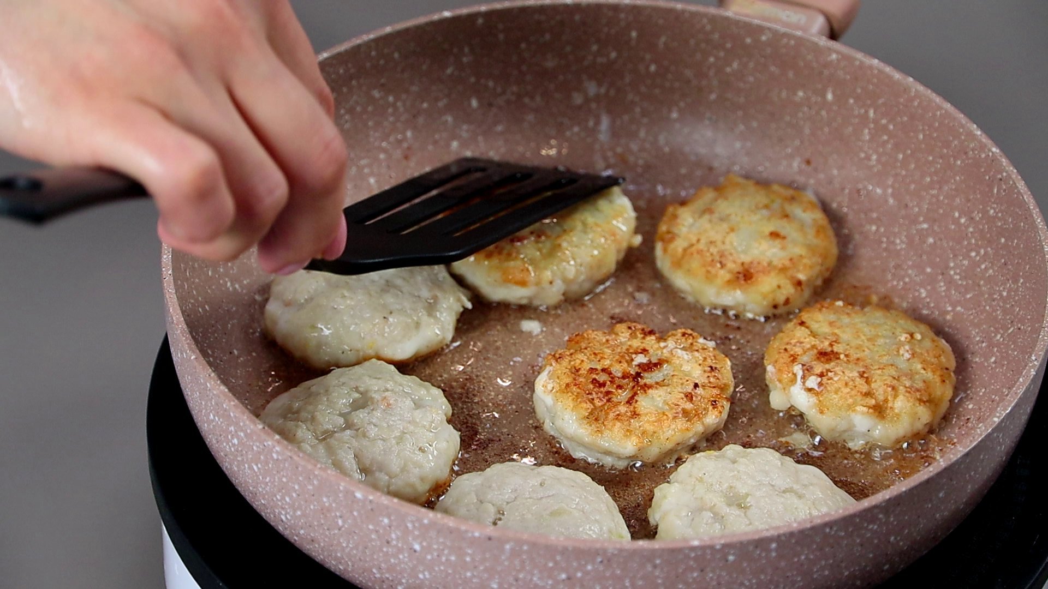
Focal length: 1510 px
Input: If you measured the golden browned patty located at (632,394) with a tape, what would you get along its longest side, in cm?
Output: 5.8
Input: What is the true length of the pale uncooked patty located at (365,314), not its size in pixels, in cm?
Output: 6.2
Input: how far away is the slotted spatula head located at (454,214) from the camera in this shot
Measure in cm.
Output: 48.4
